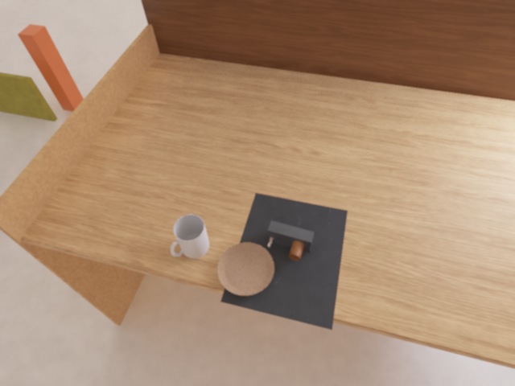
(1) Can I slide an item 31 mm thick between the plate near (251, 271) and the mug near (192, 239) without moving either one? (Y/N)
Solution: Y
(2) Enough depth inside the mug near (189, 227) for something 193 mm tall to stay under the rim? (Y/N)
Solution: N
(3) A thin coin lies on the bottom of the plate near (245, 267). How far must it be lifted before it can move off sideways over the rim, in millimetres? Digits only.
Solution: 13
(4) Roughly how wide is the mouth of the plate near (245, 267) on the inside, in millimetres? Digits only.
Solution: 165
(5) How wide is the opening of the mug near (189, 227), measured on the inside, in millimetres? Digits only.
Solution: 86
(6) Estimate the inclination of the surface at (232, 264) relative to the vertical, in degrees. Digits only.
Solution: 90
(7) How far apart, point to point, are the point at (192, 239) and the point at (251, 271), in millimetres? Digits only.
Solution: 215
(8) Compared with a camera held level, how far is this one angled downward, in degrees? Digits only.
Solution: 54
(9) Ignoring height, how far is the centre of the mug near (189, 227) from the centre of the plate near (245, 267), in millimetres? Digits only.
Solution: 179
